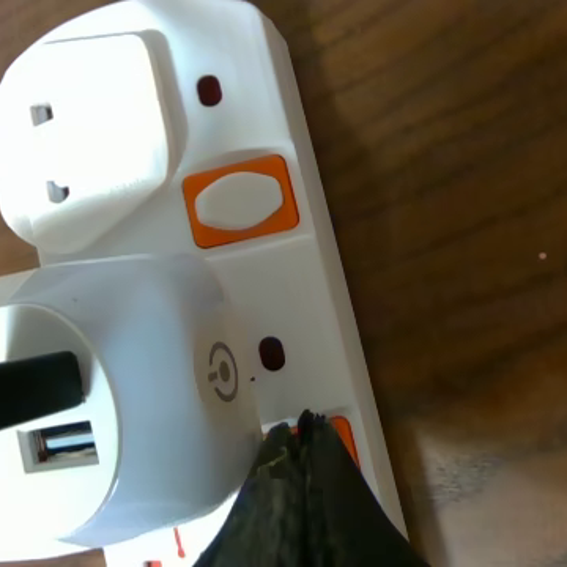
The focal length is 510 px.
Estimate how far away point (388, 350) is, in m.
0.117
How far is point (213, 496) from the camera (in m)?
0.078
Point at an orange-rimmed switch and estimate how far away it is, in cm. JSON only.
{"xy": [238, 196], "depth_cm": 10.4}
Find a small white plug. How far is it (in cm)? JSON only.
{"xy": [76, 125], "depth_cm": 11.0}
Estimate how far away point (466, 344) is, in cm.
11.1
